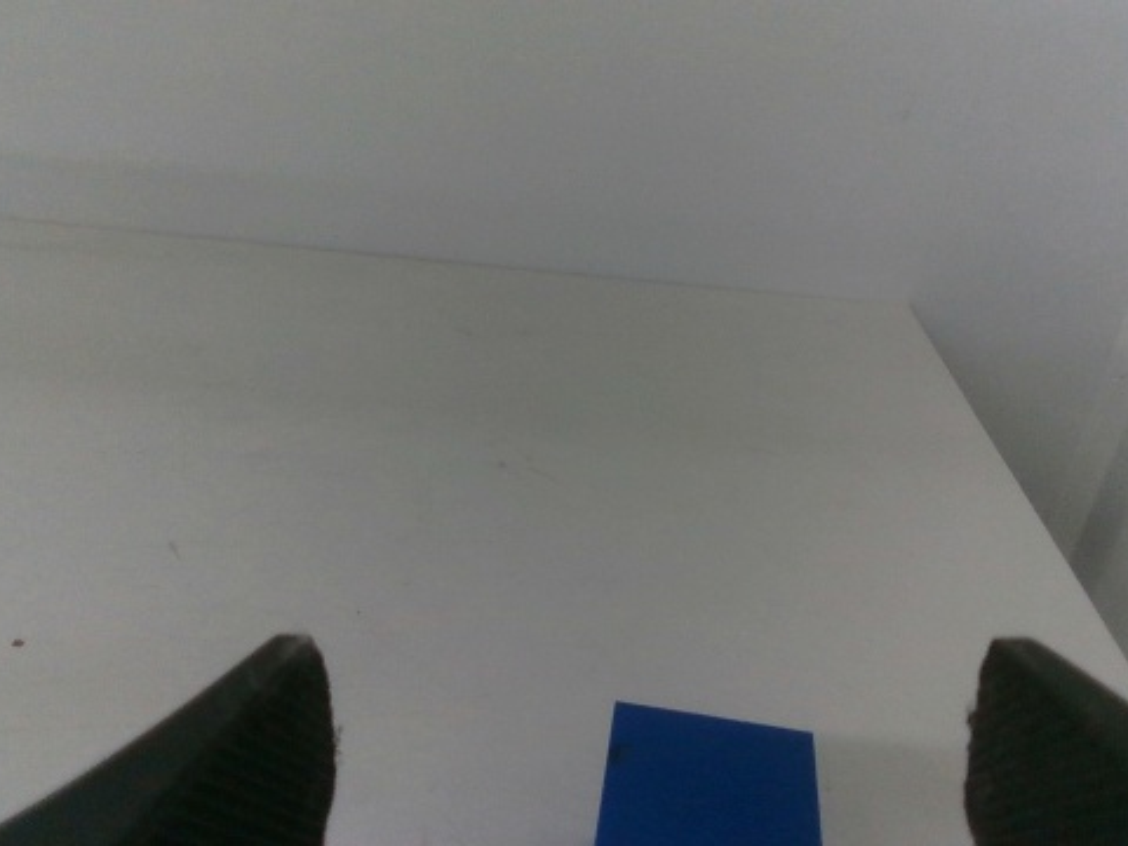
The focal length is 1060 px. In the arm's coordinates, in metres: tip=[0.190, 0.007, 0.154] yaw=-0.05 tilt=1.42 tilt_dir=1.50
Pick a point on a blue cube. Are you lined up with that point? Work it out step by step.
Blue cube: at (713, 771)
Going straight down, the gripper lands: below the picture
Error right in the picture: about 0.032 m
Error up in the picture: about 0.093 m
Picture right, in the arm's axes = (cos(yaw), sin(yaw)) = (cos(-0.05), sin(-0.05)) = (0.999, -0.050)
Picture up, in the arm's axes = (-sin(yaw), cos(yaw)) = (0.050, 0.999)
Move = error right * picture right + error up * picture up = 0.032 * (0.999, -0.050) + 0.093 * (0.050, 0.999) = (0.037, 0.091) m
New position = tip + move = (0.190, 0.007) + (0.037, 0.091) = (0.227, 0.098) m
Distance to move = sqrt(0.037^2 + 0.091^2) = 0.098 m
Lined up (within 0.02 m)? 0.098 >= 0.02, so no
